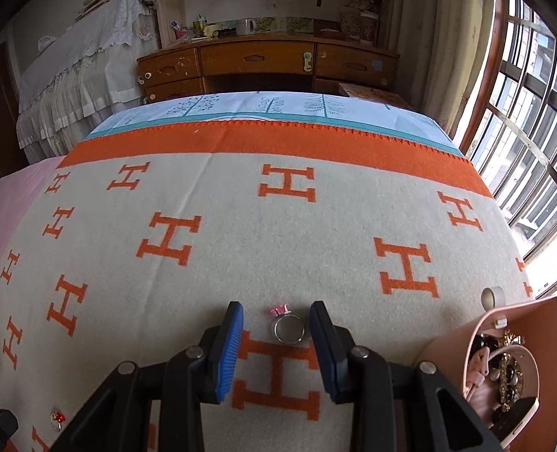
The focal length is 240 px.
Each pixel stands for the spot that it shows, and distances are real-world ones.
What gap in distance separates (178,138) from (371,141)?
0.758ft

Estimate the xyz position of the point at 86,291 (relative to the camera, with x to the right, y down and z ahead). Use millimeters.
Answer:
(-147, 46, 128)

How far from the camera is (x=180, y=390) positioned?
0.053m

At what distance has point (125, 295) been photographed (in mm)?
129

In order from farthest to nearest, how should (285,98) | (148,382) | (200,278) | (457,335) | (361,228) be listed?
(285,98), (361,228), (200,278), (457,335), (148,382)

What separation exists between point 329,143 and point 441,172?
13.8 centimetres

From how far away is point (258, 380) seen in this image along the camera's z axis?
0.330 feet

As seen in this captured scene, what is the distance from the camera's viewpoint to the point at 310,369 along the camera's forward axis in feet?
0.342

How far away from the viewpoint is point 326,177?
7.88 inches

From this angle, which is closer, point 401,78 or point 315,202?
point 315,202

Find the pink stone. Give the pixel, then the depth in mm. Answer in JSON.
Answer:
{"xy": [288, 325], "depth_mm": 120}

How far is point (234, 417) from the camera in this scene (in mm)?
87

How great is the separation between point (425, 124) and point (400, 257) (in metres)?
0.306

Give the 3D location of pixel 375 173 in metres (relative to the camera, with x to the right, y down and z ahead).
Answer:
(0.093, -0.051, 0.207)

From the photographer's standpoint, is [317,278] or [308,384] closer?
[308,384]

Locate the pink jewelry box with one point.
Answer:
(542,328)

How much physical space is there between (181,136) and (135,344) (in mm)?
241

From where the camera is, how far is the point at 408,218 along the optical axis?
6.73 inches

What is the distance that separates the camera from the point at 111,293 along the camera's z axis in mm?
129
